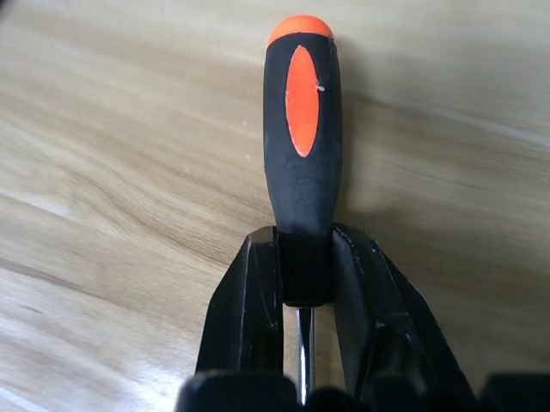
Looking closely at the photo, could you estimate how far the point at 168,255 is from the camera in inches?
4.80

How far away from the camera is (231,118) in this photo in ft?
0.44

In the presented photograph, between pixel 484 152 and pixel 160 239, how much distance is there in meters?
0.12

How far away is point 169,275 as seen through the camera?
0.12 m

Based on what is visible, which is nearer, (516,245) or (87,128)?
(516,245)

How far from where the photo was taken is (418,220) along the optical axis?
11.4 centimetres

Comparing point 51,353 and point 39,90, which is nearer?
point 51,353

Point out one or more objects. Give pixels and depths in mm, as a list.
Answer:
- screwdriver (300, 154): 94 mm

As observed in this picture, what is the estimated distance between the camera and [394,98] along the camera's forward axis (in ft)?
0.42

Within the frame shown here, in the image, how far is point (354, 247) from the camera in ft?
0.27

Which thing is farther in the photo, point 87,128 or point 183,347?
point 87,128

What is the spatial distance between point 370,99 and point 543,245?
7.6cm

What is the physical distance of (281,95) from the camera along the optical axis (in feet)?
0.32

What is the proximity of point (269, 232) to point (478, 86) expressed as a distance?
0.10 meters

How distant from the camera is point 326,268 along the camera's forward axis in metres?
0.09

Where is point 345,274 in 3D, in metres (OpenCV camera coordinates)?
(0.017, 0.016, 0.081)

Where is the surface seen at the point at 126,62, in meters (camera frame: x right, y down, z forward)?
(-0.064, -0.064, 0.146)
